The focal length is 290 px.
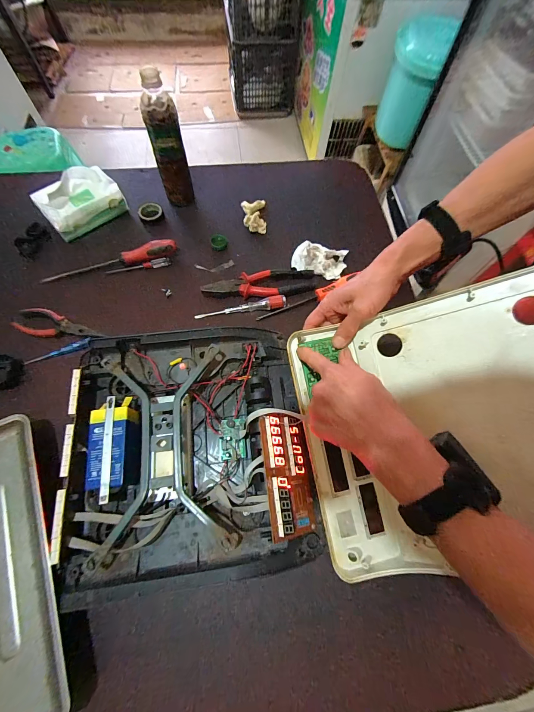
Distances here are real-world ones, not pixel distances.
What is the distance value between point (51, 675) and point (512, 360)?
0.619 metres

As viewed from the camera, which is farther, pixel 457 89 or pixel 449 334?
pixel 457 89

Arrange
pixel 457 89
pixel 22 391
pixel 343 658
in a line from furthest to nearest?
pixel 457 89 → pixel 22 391 → pixel 343 658

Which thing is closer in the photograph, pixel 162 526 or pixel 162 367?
pixel 162 526

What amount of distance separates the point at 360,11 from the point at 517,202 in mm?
1408

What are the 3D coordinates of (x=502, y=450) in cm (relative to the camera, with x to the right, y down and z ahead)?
(26.3, 10.5, 32.3)

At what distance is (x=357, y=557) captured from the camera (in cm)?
38.0

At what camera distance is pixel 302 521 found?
37.1cm

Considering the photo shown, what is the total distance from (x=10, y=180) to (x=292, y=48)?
1.837m

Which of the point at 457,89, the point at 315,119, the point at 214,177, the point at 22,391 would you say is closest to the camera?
the point at 22,391

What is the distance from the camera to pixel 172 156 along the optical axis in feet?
1.736

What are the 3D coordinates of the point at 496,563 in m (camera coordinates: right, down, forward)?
(0.166, 0.150, 0.208)

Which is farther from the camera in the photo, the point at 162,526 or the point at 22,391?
the point at 22,391

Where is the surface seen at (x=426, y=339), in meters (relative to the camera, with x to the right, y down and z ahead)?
(0.205, -0.021, 0.372)

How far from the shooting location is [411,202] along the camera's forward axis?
1.243 metres

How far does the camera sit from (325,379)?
331mm

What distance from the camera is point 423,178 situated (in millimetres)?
1191

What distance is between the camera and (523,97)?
82.5 centimetres

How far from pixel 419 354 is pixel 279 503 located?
259 millimetres

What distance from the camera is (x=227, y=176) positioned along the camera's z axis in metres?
0.671

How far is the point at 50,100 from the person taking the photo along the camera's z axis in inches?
75.36

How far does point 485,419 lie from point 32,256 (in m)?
0.792

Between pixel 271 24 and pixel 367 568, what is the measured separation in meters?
2.399
